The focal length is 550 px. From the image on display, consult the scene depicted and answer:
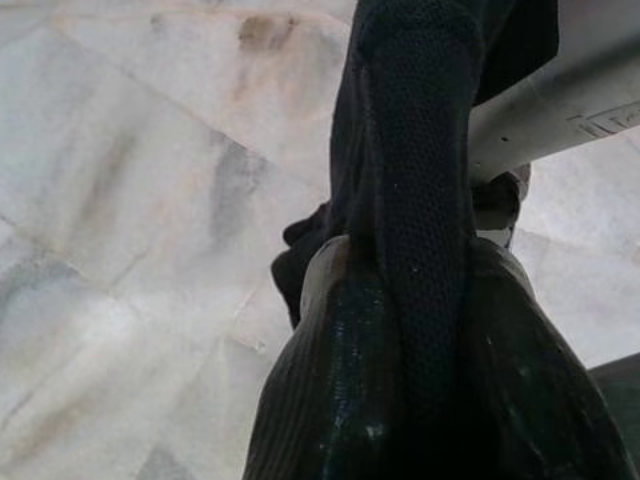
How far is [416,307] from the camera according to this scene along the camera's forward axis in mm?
64

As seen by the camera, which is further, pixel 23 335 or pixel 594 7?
pixel 23 335

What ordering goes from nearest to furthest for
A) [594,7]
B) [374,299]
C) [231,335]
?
[374,299] < [594,7] < [231,335]

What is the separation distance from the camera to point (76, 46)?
1015mm

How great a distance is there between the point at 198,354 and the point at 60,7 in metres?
0.71

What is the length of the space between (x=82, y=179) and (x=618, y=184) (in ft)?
3.04

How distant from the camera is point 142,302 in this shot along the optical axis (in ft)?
2.83

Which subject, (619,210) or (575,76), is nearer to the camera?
(575,76)

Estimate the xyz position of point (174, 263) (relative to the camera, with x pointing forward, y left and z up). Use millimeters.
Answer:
(879, 229, -36)

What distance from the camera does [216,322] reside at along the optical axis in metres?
0.85

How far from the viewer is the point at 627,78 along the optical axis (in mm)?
270

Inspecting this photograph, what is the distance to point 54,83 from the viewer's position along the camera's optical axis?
993 millimetres

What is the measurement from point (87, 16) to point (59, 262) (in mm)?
476

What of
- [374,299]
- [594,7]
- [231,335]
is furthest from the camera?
[231,335]

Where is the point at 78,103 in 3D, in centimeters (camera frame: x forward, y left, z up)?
(97.8, 42.3, 24.1)

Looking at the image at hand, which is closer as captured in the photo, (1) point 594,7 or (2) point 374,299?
(2) point 374,299

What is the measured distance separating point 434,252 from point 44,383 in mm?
898

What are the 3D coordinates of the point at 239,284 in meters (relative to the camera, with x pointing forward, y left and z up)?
(0.862, 0.124, -0.069)

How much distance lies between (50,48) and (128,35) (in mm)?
141

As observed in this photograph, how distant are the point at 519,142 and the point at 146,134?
0.76 m

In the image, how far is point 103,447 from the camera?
0.80 meters

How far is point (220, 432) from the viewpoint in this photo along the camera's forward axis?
79.4cm

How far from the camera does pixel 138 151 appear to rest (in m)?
0.94
